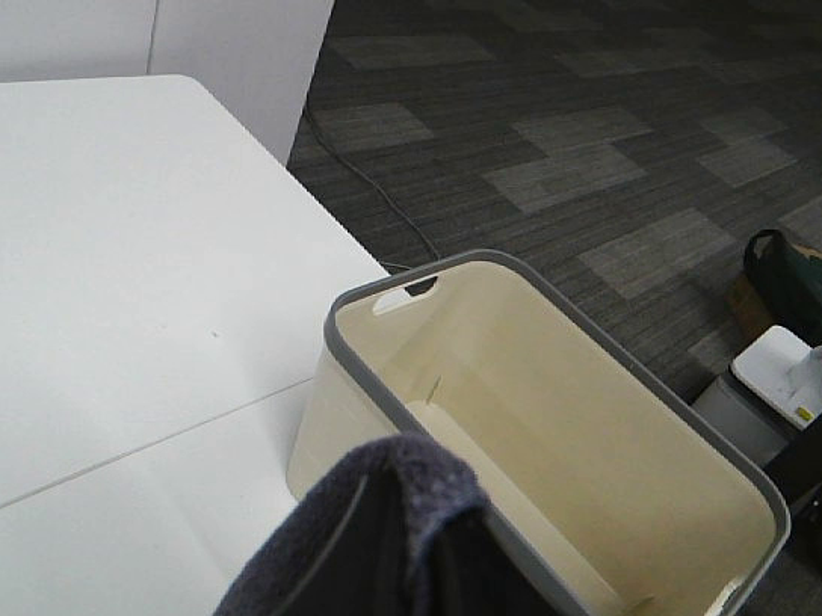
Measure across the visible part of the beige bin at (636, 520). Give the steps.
Physical span ≈ 38.0 cm
Edges: (325, 336), (768, 563)
Apparent span = √((768 − 325)² + (563 − 336)²) = 498 px
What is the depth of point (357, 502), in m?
0.105
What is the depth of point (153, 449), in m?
0.686
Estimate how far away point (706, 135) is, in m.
4.029
